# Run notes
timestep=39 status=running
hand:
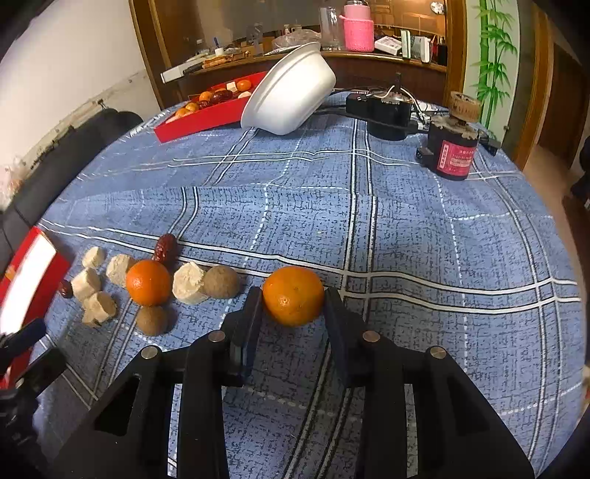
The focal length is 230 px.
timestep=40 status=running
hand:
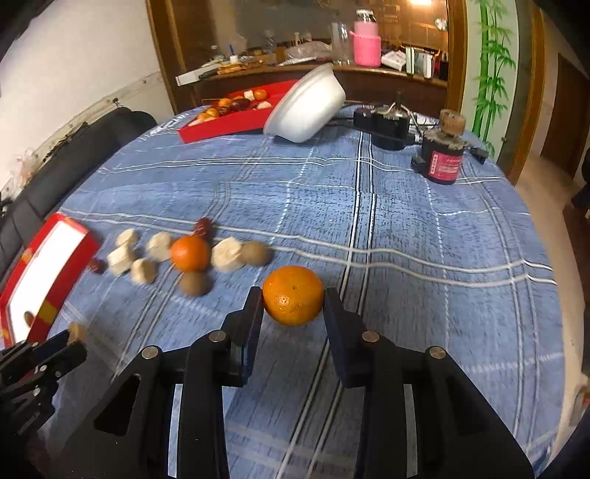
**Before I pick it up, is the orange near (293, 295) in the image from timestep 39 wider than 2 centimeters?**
yes

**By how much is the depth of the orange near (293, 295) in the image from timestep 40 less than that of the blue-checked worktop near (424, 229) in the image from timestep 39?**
4.2 centimeters

